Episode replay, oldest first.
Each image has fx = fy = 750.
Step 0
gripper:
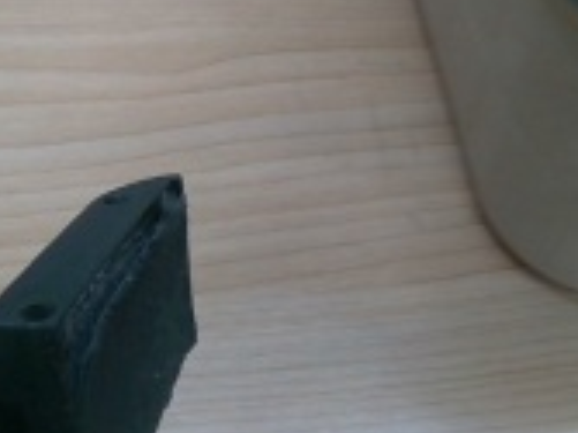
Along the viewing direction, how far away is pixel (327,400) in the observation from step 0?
15.3 cm
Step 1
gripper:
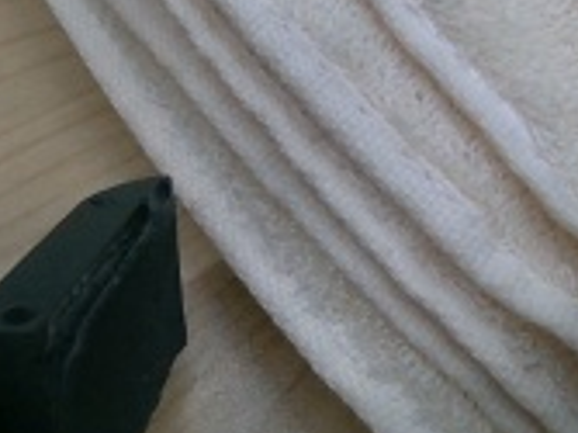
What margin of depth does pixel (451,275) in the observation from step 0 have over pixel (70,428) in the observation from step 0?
10.0 cm
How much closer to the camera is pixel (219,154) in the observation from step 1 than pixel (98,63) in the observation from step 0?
10.8 cm
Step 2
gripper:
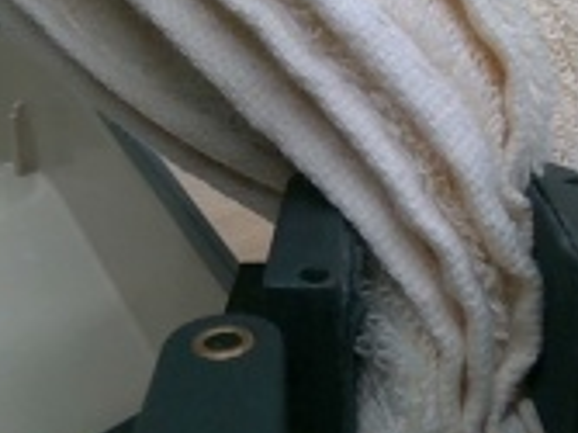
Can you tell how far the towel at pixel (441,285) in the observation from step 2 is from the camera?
8.6 cm
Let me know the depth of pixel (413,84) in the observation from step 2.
8.0 cm
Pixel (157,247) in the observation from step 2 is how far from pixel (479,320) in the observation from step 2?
21.0 cm
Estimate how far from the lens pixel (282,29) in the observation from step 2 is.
7.9 cm
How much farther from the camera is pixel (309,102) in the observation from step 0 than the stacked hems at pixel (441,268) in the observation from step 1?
11.5 cm
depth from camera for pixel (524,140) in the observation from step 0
14.5 cm
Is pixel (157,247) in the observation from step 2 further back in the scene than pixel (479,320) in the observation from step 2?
yes
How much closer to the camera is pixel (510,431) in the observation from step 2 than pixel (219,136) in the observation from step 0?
10.4 cm
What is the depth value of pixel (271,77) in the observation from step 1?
8.9 cm
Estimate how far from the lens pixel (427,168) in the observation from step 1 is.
8.5 cm
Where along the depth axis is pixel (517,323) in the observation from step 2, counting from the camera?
8.7 cm
